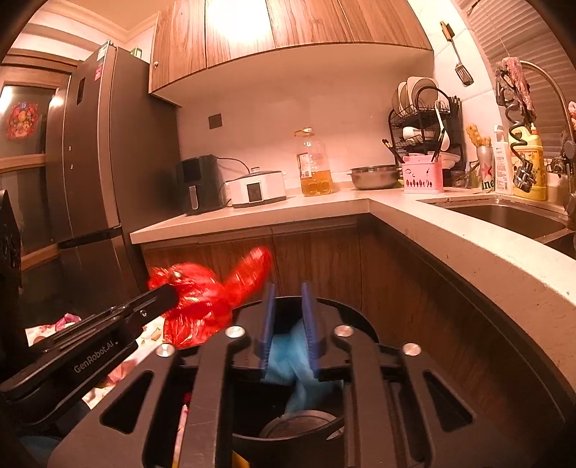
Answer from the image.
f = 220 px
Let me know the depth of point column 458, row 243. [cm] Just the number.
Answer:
21.0
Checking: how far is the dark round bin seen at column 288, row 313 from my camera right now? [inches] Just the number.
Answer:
12.5
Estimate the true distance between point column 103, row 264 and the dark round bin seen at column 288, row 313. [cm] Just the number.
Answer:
91.8
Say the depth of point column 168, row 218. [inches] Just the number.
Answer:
44.0
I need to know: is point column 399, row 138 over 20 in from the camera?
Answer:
yes
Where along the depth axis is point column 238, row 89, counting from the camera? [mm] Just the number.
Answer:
1143
